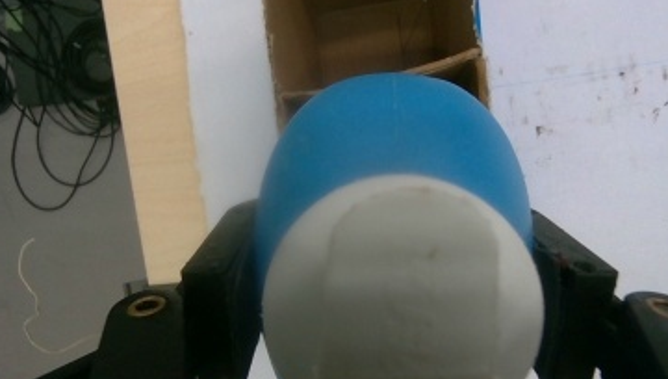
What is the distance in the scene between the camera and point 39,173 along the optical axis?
1258 mm

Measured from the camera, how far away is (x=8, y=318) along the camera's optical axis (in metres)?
1.32

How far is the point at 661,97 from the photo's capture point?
31.8 centimetres

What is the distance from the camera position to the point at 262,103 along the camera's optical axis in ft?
1.23

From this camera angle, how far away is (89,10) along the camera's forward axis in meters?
1.04

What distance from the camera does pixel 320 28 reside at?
349 millimetres

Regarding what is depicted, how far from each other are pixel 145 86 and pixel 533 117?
0.36 m

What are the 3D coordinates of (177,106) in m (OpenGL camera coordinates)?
(-0.155, 0.081, -0.402)

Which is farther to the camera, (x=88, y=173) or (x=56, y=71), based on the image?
(x=88, y=173)

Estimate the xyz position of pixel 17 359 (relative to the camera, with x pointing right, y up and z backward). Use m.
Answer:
(-1.048, -0.563, -1.325)

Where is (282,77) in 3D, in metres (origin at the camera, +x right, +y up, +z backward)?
(-0.026, 0.058, -0.209)

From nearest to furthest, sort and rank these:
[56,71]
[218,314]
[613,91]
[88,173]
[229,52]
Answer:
[218,314], [613,91], [229,52], [56,71], [88,173]

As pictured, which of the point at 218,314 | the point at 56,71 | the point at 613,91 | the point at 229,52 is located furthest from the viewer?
the point at 56,71

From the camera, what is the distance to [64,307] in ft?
4.23

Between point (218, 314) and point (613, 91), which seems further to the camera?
point (613, 91)

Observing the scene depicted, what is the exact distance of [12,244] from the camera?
4.255 ft

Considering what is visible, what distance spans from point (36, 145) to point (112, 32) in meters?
1.10

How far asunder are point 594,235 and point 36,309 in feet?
5.17

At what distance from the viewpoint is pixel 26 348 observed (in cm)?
131.7

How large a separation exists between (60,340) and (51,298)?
14.4cm

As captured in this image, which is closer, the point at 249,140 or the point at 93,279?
the point at 249,140

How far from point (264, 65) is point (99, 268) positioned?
1.17m

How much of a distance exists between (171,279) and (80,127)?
3.402ft
